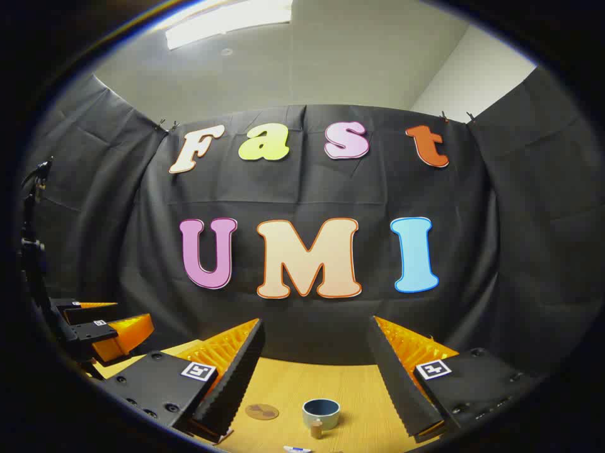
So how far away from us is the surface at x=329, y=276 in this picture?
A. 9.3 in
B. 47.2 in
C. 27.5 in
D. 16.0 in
C
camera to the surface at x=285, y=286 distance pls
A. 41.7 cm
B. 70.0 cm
B
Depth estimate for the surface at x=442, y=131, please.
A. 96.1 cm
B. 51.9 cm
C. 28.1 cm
A
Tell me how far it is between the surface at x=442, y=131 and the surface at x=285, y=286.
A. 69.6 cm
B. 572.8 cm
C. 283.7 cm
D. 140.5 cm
D
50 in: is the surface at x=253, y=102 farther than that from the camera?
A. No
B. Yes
B
